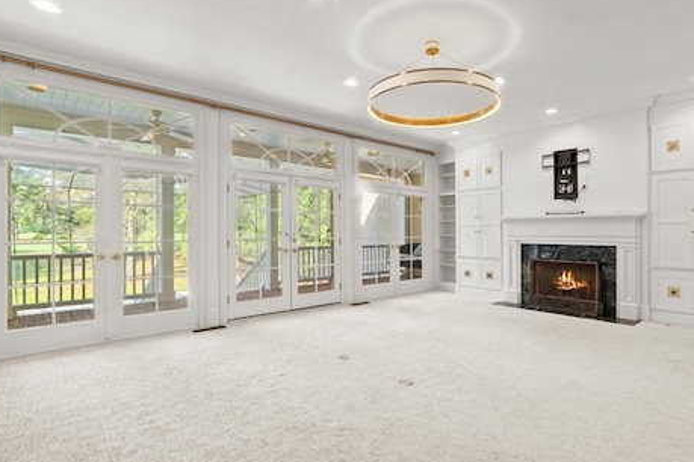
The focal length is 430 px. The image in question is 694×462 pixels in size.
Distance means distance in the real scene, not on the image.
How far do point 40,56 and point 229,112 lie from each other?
6.12ft

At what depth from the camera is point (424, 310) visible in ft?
19.8

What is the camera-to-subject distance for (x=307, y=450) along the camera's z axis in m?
2.32

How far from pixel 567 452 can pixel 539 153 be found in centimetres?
499

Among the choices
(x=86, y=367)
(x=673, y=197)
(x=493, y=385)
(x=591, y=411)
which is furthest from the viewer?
(x=673, y=197)

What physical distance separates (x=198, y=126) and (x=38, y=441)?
3.62 metres

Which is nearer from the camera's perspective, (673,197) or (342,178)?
(673,197)

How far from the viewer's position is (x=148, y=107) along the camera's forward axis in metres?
4.98

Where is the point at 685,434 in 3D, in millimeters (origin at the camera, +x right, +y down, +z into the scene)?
(1894, 1137, 2263)

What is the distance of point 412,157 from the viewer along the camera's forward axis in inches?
305

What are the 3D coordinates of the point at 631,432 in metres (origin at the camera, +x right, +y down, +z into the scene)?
(1.60, 1.14, 2.31)

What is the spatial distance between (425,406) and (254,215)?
3738 millimetres

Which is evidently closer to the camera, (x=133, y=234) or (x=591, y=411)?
(x=591, y=411)

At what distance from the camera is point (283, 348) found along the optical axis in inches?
169

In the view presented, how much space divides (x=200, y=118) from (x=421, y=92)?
2646mm

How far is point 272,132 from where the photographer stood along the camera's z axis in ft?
19.6

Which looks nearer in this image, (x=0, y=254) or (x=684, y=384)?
(x=684, y=384)

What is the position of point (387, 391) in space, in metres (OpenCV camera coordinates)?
(0.30, 1.13, 3.08)

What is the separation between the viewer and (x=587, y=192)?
5.66m

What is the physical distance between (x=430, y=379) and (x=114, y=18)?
373 cm

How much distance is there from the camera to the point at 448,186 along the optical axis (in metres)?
8.15

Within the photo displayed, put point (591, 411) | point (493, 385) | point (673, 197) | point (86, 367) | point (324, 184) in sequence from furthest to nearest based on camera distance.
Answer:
point (324, 184) > point (673, 197) > point (86, 367) > point (493, 385) > point (591, 411)

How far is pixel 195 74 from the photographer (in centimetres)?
471
